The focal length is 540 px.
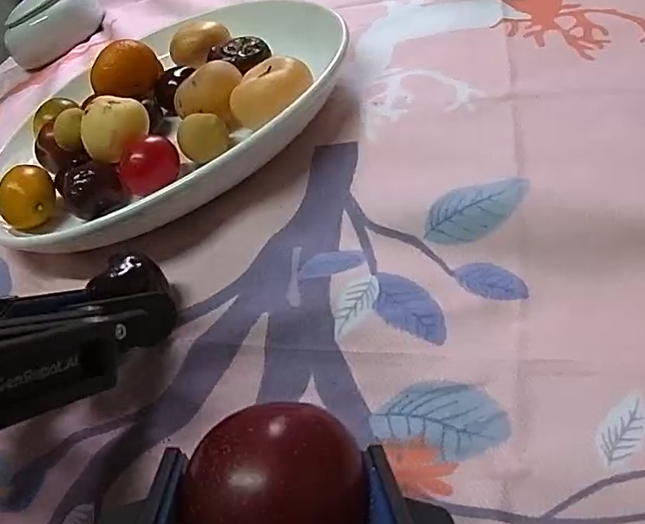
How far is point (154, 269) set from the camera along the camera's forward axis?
21.1cm

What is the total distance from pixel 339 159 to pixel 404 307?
0.325 ft

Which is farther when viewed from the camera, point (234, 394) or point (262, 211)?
point (262, 211)

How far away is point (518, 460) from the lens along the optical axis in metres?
0.133

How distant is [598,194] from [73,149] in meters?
0.274

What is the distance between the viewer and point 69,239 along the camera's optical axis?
223 millimetres

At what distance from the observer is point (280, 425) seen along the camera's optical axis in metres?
0.104

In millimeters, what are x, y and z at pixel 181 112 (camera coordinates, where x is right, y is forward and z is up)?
(-76, 282, 85)

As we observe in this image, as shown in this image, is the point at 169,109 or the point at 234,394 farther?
the point at 169,109

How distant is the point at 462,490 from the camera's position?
0.434ft

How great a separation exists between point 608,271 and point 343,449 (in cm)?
12.0

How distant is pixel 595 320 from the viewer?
0.157 m

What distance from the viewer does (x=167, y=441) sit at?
17.3 cm

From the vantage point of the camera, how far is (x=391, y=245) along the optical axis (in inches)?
8.10

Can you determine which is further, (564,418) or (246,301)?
(246,301)

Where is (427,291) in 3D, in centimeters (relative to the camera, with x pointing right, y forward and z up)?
(3.7, 18.6, -1.0)

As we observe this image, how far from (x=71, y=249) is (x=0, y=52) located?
1210mm
